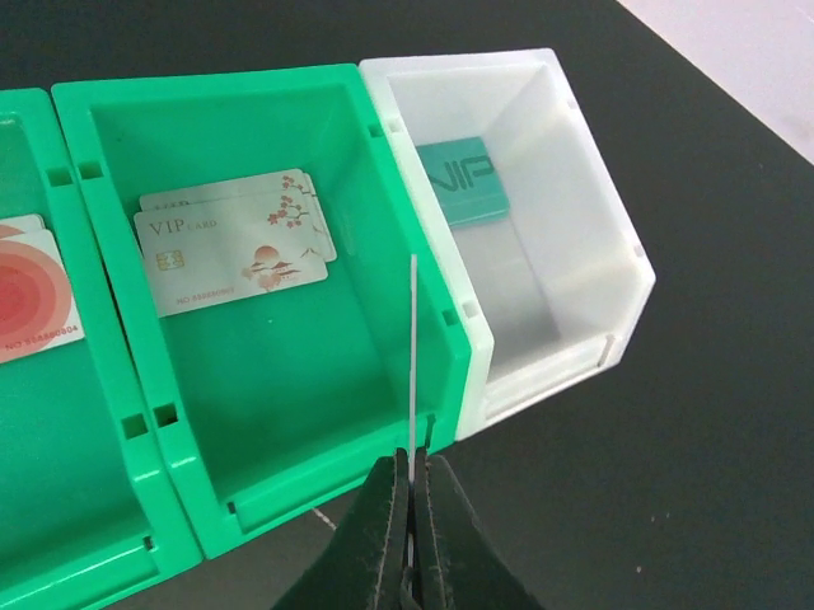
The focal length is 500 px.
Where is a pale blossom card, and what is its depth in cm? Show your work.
Pixel: (235, 242)
Edge pixels: (220, 199), (242, 297)
Apparent span = sqrt((242 - 220)^2 + (297 - 199)^2) = 100 px
True span: about 5.4 cm
Depth = focal length * true span / apparent span = 500 * 5.4 / 100 = 27.0 cm
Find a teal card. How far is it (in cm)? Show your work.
Pixel: (464, 178)
Edge pixels: (449, 142), (483, 222)
Apparent span = sqrt((483 - 449)^2 + (222 - 142)^2) = 87 px
True span: about 5.8 cm
Depth = focal length * true span / apparent span = 500 * 5.8 / 87 = 33.3 cm
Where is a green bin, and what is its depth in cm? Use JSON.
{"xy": [318, 375], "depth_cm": 25.8}
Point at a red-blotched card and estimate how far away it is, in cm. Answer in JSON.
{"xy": [28, 290], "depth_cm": 21.7}
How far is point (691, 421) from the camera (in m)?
0.35
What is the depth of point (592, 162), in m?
0.27
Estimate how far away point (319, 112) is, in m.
0.23
